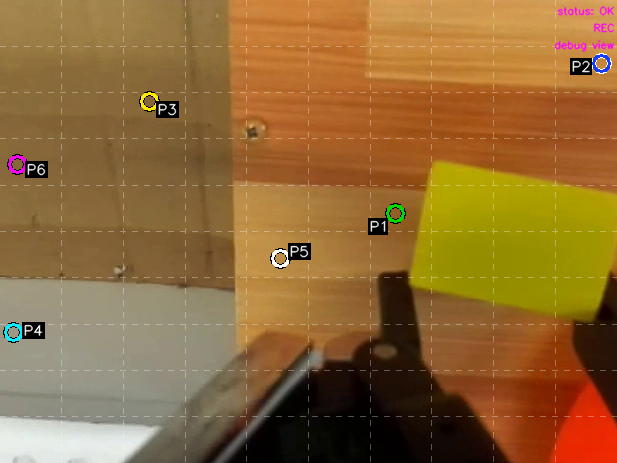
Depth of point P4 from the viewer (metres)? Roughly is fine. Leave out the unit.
0.30
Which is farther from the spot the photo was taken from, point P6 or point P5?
point P6
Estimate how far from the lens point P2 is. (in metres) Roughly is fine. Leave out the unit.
0.18
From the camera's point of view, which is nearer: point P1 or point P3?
point P1
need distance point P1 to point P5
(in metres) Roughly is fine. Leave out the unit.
0.04
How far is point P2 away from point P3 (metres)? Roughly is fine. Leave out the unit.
0.19
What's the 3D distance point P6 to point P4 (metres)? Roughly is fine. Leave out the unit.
0.07
